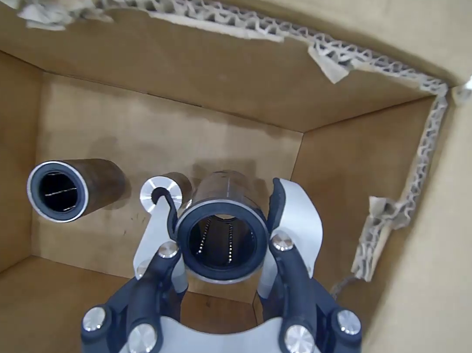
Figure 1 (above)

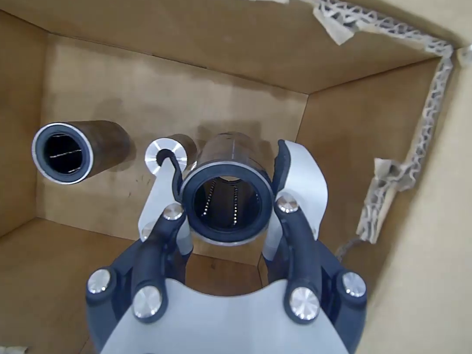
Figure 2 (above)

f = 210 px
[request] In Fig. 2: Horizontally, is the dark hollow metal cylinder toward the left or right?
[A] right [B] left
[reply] [B]
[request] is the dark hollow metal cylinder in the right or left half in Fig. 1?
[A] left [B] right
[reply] [A]
